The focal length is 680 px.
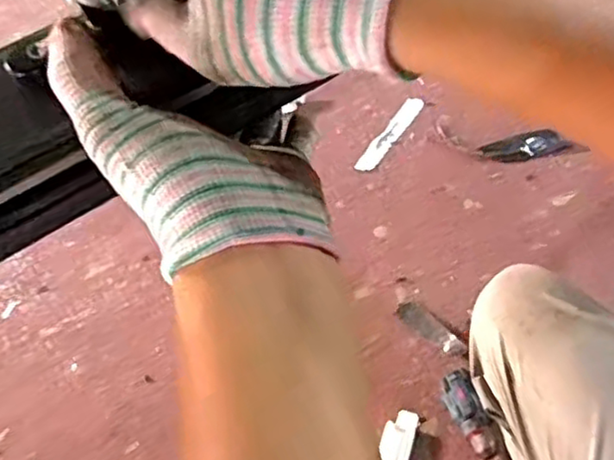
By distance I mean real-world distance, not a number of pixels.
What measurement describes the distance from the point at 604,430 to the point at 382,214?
0.921m

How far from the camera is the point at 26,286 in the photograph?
61.71 inches

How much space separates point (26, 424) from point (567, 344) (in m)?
1.123

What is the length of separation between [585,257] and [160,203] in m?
1.163

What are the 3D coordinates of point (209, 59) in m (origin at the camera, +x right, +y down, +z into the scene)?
(-0.038, -0.069, 0.280)

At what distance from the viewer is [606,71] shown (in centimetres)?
24.5

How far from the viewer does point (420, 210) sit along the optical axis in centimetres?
142.0

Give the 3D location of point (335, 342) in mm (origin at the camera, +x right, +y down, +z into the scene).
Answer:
(12, 44, 277)

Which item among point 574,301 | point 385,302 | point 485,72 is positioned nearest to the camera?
point 485,72

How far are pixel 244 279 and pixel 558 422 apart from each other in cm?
41.3

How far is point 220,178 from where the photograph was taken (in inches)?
11.02

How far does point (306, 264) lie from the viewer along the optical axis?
0.277 m

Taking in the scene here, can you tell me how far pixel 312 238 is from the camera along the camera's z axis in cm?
28.0

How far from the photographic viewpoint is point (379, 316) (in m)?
1.281

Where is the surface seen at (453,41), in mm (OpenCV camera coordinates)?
(55, -72, 249)

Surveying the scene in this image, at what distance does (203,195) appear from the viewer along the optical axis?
279 mm

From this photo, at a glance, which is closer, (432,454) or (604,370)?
(604,370)

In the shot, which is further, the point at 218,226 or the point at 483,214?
the point at 483,214

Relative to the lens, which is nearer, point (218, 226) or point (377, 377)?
point (218, 226)

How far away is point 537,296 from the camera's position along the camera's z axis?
62.3 cm

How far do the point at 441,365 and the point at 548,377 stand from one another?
2.145 feet

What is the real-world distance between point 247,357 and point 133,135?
3.92 inches

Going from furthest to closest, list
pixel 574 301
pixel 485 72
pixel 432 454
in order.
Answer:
pixel 432 454, pixel 574 301, pixel 485 72
